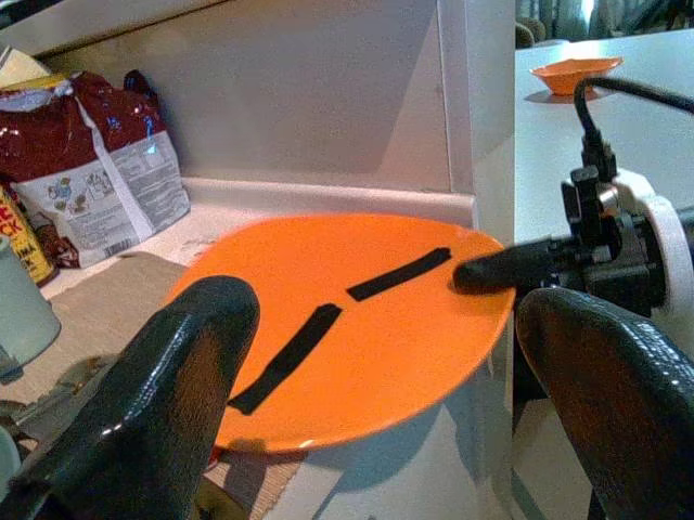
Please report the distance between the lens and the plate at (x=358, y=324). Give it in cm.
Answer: 26.8 cm
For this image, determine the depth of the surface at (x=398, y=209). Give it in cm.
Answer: 36.5 cm
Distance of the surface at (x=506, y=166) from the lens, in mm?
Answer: 385 mm
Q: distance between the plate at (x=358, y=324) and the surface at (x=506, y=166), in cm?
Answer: 21.5 cm
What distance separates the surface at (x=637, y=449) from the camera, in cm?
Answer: 6.6 cm
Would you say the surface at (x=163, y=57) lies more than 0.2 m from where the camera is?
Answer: Yes
